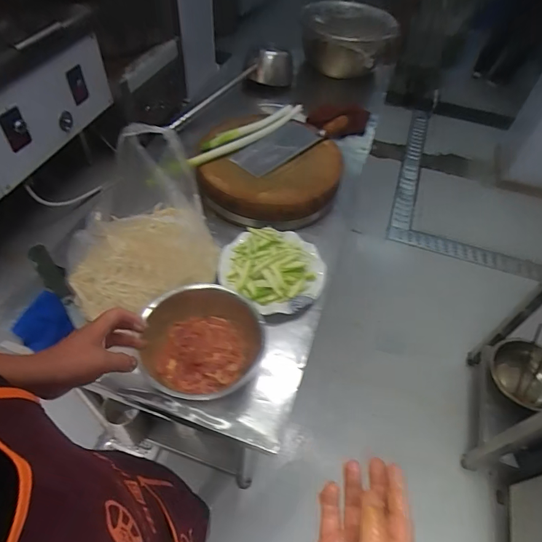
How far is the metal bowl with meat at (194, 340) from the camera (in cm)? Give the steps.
Edges: (138, 352), (263, 351)
Real size ≈ 22.0 cm
Size in the image = √((263 - 138)² + (352 - 351)²) = 125 px
Focal length ≈ 400 px
Distance = focal length · real size / size in the image = 400 · 22.0 / 125 = 70.4 cm
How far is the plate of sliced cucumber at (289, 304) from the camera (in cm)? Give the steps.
Edges: (217, 272), (326, 272)
Real size ≈ 23.2 cm
Size in the image = 326 - 217 = 109 px
Distance = focal length · real size / size in the image = 400 · 23.2 / 109 = 85.1 cm
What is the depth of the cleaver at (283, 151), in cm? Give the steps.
Edges: (241, 168), (315, 127)
Real size ≈ 22.3 cm
Size in the image = √((315 - 241)² + (168 - 127)²) = 85 px
Distance = focal length · real size / size in the image = 400 · 22.3 / 85 = 104.9 cm
